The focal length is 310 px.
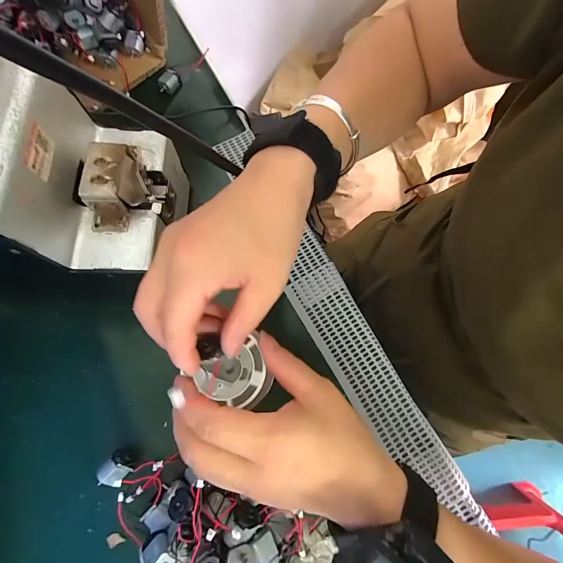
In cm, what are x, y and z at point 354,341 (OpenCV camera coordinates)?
(6.9, 5.6, 28.7)

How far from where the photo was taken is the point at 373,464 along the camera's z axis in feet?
0.553

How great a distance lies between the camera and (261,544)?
0.214m

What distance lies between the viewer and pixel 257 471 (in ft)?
0.515

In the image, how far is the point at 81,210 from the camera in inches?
9.14

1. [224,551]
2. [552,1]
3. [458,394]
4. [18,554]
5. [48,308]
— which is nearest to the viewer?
[552,1]

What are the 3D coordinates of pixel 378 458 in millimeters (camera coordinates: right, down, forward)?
(55, 99, 172)

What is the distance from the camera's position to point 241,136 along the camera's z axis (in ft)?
1.140

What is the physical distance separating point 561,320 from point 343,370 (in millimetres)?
161

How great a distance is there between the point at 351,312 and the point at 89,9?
0.395 metres

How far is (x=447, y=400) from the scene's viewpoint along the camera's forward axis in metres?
0.353

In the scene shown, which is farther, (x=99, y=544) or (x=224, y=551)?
(x=99, y=544)

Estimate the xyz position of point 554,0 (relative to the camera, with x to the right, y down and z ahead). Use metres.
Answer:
(0.139, -0.143, 0.153)

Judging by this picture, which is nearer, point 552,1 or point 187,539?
point 552,1

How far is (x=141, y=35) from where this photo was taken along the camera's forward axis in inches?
13.84

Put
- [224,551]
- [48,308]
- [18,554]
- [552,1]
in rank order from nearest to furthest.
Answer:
1. [552,1]
2. [224,551]
3. [18,554]
4. [48,308]

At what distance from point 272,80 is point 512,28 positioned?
736mm

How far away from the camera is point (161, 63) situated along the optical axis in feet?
1.219

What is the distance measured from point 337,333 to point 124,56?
0.404m

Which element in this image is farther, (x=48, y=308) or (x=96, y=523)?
(x=48, y=308)

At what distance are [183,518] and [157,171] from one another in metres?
0.251

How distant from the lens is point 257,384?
0.196m

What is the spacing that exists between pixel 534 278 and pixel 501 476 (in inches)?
40.68
